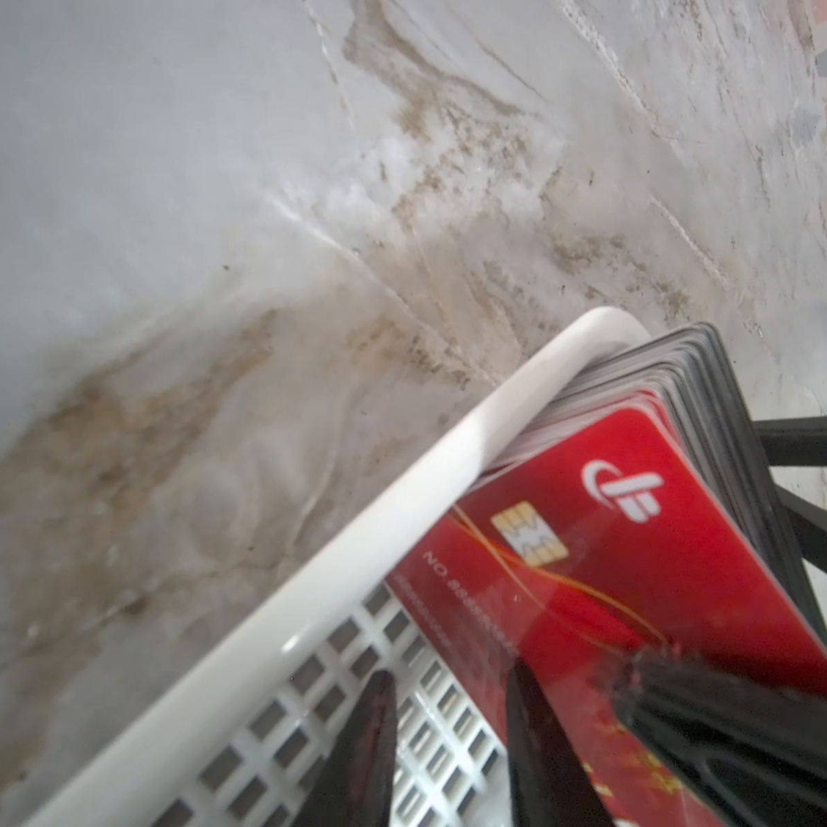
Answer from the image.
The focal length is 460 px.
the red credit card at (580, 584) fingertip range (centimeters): 4
